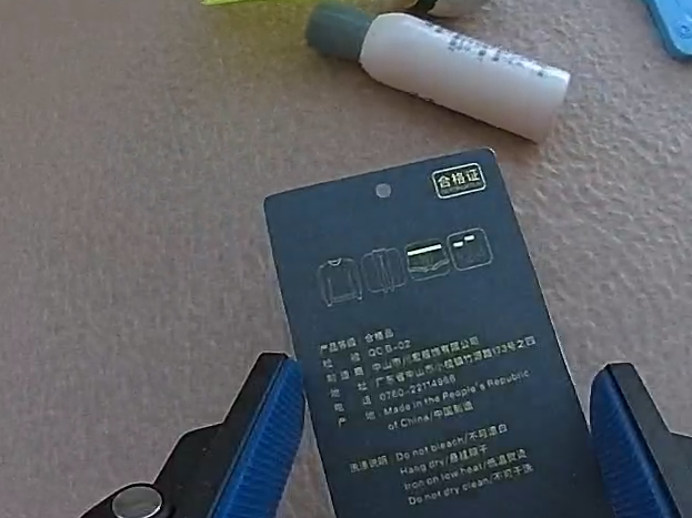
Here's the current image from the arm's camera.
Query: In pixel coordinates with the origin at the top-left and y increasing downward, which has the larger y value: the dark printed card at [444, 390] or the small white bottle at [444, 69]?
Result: the dark printed card
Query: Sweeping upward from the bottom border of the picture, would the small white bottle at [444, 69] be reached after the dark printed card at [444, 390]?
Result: yes
